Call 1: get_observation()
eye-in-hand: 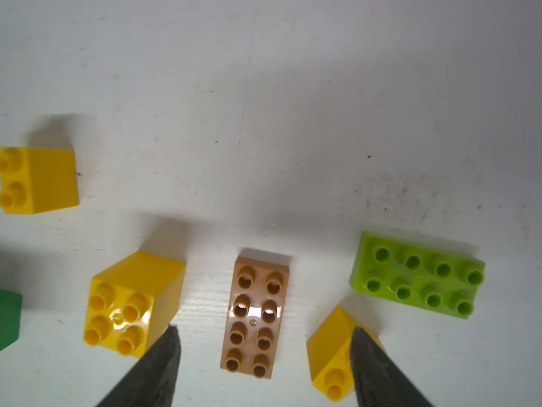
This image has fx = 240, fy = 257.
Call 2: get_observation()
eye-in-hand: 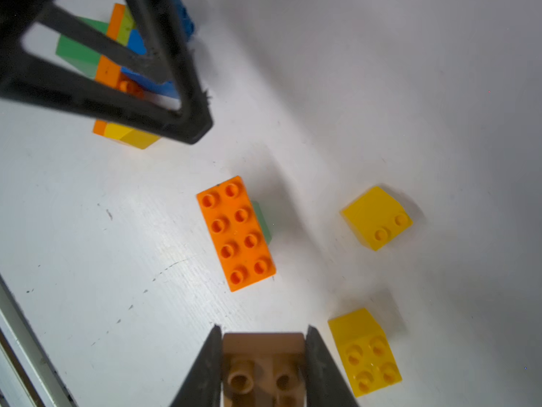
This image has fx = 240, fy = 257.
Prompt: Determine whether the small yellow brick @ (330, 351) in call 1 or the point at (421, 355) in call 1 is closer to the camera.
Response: Pretty sure it's the small yellow brick @ (330, 351) in call 1.

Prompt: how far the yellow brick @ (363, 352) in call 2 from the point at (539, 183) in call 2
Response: Best guess: 18.1 cm.

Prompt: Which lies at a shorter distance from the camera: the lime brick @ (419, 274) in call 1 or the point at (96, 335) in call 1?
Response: That would be the point at (96, 335) in call 1.

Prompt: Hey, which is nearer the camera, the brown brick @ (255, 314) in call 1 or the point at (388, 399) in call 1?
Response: It looks like the point at (388, 399) in call 1 is nearer.

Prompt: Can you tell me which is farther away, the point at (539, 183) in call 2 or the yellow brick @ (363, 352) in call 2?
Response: The point at (539, 183) in call 2.

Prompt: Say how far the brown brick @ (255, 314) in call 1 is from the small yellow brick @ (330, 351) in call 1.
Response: That's roughly 4.4 cm.

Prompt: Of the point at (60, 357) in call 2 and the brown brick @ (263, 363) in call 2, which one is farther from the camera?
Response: I'd go with the point at (60, 357) in call 2.

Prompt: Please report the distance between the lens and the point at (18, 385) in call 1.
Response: 16.6 cm, roughly.

